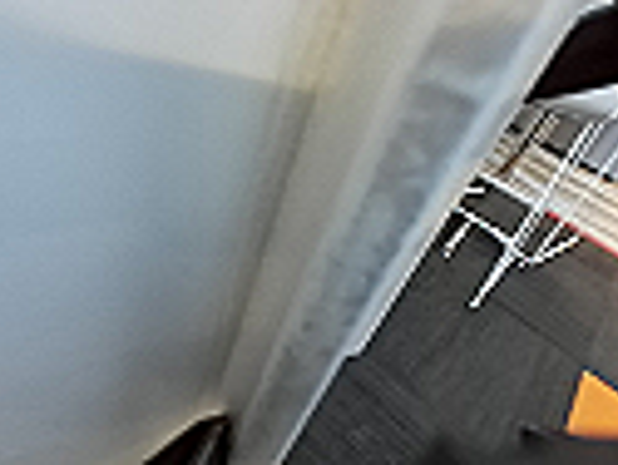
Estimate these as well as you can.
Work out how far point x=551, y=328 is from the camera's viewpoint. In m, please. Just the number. 1.8
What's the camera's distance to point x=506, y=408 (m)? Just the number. 1.4
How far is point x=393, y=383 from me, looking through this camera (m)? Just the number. 1.4
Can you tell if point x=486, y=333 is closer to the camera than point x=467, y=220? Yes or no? yes
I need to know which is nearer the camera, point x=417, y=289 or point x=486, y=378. point x=486, y=378
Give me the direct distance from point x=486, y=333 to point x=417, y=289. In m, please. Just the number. 0.3
